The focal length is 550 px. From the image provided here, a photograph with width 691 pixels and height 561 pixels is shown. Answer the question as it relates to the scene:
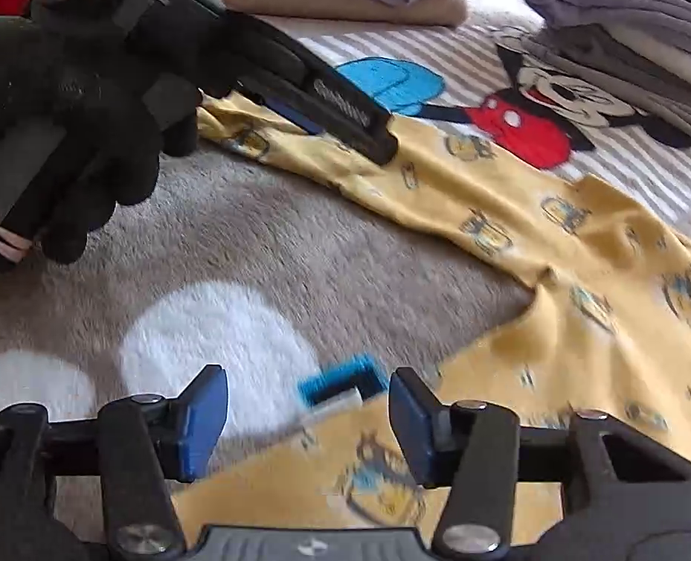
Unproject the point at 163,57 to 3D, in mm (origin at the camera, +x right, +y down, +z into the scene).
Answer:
(-64, -78, 177)

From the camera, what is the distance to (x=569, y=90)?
1.456 feet

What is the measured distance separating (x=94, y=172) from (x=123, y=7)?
67 mm

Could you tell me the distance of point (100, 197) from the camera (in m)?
0.194

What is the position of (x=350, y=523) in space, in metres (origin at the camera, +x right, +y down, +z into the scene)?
(0.003, 0.080, 0.171)

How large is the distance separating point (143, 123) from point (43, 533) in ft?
0.525

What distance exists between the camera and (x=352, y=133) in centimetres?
21.6

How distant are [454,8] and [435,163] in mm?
284

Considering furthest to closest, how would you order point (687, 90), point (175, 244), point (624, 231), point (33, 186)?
point (687, 90), point (624, 231), point (175, 244), point (33, 186)

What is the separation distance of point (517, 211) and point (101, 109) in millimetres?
211

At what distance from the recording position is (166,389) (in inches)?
7.76

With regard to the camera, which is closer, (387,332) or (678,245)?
(387,332)

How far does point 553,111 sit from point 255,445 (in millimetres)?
344

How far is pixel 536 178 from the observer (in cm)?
31.9

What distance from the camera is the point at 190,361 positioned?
207 mm

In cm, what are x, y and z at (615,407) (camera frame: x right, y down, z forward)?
(11.3, 5.4, 20.9)

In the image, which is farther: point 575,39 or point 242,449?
point 575,39

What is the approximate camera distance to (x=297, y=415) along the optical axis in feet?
0.650

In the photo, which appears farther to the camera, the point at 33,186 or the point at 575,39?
the point at 575,39

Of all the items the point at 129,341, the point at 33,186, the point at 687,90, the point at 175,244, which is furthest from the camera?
the point at 687,90

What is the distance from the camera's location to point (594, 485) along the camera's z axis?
0.215 ft

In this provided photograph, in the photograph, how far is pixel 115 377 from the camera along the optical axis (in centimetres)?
19.7

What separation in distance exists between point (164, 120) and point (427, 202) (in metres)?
0.144
